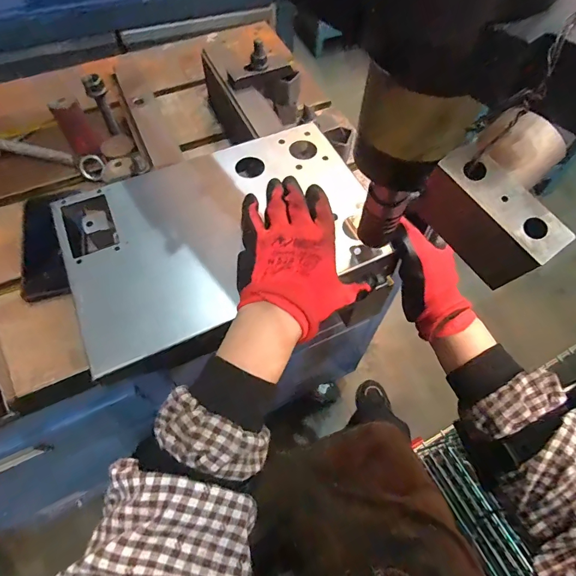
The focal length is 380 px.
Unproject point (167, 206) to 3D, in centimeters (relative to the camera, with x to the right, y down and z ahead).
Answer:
(-12.2, -8.3, 38.7)

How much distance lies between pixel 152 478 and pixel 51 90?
2.392 ft

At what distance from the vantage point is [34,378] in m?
0.42

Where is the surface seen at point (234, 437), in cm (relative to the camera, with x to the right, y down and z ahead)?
(-3.6, 10.1, 25.7)

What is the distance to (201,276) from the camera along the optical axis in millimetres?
352

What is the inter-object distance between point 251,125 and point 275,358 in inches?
14.61

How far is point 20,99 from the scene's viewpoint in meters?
0.67

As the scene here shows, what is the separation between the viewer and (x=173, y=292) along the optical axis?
34.6 cm

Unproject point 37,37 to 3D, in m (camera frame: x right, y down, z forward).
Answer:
(-0.648, -0.647, 0.990)

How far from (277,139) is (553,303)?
140.7 centimetres

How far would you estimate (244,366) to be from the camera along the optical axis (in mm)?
279

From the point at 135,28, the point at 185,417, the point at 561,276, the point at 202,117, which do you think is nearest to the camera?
the point at 185,417

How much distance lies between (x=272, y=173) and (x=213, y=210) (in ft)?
0.26

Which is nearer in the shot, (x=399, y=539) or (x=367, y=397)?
(x=399, y=539)

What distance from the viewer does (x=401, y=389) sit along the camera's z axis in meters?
1.20

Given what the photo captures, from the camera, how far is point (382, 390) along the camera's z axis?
3.853 ft

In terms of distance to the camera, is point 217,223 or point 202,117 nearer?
point 217,223

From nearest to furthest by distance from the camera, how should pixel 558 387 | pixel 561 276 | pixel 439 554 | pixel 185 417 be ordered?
pixel 185 417 < pixel 558 387 < pixel 439 554 < pixel 561 276

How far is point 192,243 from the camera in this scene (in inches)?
14.50

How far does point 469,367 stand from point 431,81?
25.8 centimetres

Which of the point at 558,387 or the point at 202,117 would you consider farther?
the point at 202,117

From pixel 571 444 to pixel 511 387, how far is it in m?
0.05

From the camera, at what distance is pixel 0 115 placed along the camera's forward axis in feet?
2.18
